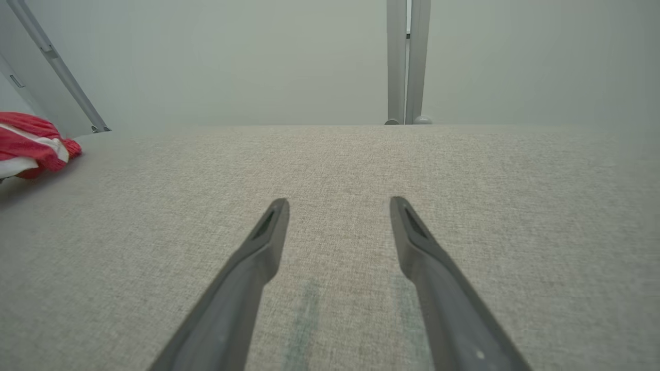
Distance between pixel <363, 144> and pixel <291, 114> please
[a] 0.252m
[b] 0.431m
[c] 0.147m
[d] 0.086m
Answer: b
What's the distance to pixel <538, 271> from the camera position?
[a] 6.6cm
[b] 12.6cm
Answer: b
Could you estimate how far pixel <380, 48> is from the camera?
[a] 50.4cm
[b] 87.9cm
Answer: a
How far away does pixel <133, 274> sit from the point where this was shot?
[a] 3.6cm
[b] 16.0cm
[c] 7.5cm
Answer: b
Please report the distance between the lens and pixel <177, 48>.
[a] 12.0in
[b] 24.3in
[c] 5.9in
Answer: b
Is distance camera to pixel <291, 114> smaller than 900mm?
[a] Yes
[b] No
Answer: a
